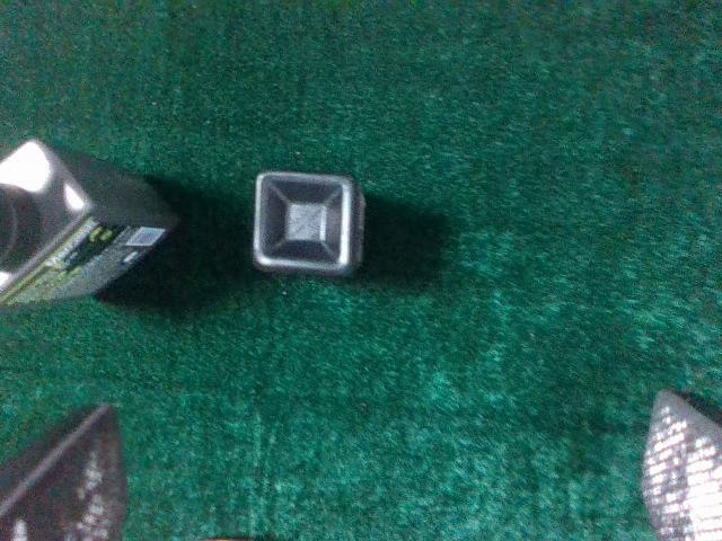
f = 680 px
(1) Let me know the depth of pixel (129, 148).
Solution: Somewhere near 14 inches.
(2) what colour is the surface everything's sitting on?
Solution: dark green
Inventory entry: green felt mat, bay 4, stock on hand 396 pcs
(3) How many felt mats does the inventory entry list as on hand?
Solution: The entry lists 396 pcs on hand.
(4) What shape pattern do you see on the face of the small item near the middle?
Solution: It has nested squares joined by diagonal lines at the corners.
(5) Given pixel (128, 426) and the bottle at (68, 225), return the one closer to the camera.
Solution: Looks like the bottle at (68, 225).
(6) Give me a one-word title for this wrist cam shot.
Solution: Workspace
